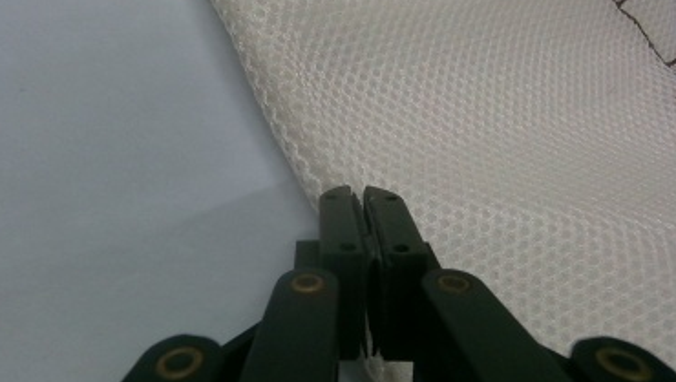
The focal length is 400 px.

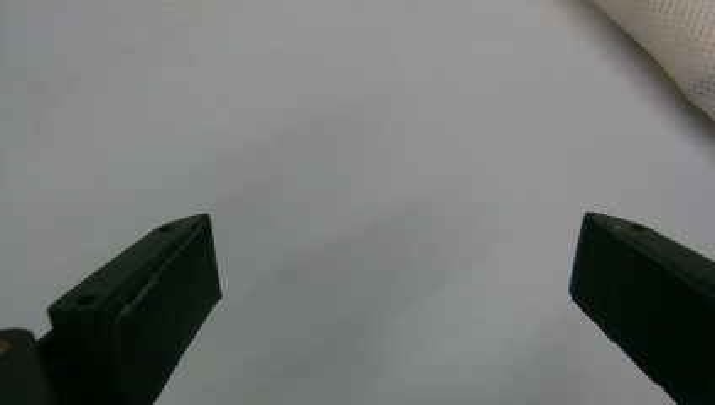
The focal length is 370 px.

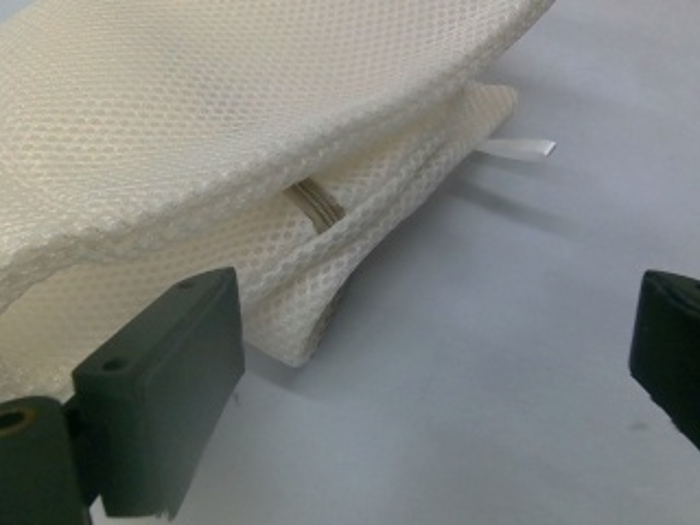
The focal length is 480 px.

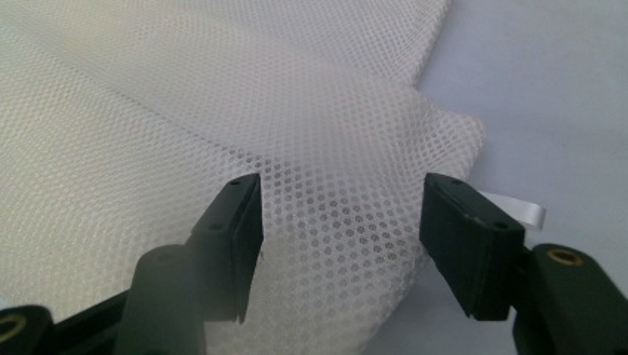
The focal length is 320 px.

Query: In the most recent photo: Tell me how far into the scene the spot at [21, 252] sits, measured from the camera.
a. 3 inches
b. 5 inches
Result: b
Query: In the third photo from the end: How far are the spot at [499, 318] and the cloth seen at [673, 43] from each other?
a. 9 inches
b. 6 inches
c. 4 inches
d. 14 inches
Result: a
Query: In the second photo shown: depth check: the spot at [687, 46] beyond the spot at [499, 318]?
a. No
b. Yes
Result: b
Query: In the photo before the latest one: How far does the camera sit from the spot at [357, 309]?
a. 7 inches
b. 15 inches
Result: a
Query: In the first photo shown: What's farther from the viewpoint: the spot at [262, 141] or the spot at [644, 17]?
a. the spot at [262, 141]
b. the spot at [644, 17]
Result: b
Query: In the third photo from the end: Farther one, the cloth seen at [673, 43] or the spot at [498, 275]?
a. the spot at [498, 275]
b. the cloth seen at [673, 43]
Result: b
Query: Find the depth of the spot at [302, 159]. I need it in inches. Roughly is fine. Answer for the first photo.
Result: 4 inches
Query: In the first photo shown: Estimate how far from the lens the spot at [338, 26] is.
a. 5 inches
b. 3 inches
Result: a
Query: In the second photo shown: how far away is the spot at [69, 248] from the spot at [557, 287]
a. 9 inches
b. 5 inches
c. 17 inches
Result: a
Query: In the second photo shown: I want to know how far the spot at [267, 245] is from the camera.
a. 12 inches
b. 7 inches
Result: b
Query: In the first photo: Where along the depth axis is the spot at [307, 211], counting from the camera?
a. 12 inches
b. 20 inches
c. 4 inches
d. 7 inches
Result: c
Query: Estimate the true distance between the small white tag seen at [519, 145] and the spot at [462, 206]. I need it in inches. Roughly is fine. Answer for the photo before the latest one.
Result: 2 inches
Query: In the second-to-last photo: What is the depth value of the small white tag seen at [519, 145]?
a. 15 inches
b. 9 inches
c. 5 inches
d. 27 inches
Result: b
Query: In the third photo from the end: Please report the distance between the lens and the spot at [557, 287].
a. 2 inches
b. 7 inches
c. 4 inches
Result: b
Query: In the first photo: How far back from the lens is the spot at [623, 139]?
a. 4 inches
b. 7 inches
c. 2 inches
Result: b
